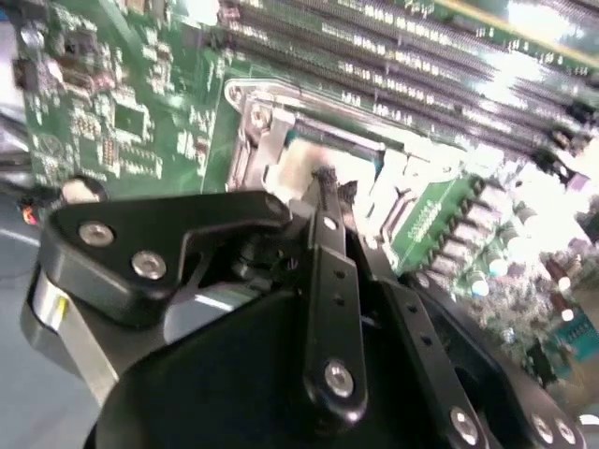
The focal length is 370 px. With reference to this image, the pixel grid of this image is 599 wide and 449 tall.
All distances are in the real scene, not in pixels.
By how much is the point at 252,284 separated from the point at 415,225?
99 mm

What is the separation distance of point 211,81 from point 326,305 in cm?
11.4

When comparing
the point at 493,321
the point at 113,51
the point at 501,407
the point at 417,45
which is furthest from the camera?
the point at 493,321

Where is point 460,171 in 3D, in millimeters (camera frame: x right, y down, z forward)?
(69, -22, 158)

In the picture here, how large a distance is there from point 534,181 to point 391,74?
7.7 cm

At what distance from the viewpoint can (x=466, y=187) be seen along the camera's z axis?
16.2 cm

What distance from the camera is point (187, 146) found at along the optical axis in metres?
0.171

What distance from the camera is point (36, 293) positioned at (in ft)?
0.250

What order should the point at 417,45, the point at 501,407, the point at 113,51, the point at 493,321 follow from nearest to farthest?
the point at 501,407 < the point at 417,45 < the point at 113,51 < the point at 493,321

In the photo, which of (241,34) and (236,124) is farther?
(236,124)

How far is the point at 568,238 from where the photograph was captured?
0.168m

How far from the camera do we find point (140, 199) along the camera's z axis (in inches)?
3.40

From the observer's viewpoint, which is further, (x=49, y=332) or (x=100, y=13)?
(x=100, y=13)

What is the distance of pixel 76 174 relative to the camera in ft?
0.619

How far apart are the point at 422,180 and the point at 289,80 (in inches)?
2.74

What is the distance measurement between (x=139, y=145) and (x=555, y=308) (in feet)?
0.718

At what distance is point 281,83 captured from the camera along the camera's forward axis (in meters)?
0.148

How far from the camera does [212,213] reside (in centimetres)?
9.6

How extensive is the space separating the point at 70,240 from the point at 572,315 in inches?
8.29

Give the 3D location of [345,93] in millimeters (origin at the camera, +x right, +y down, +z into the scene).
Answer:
(19, -51, 145)

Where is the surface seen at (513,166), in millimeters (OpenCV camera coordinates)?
(90, -24, 153)

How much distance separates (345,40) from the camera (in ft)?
0.441

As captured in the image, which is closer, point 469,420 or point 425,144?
point 469,420
